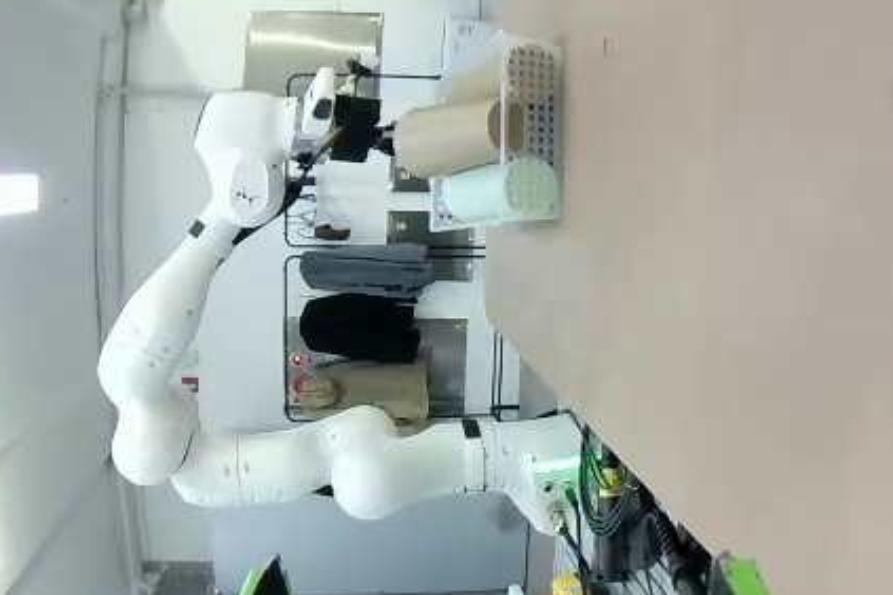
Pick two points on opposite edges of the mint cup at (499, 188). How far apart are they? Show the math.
True span ≈ 6.1 cm
Edge pixels: (498, 162), (501, 219)
Apparent span = sqrt((501 - 498)^2 + (219 - 162)^2) = 57 px
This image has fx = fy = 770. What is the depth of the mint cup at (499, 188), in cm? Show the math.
Depth = focal length * true span / apparent span = 770 * 6.1 / 57 = 82.4 cm
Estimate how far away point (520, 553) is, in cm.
442.0
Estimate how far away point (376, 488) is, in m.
1.035
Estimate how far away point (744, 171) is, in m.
0.425
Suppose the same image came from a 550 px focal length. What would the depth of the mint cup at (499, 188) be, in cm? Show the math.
Depth = focal length * true span / apparent span = 550 * 6.1 / 57 = 58.9 cm
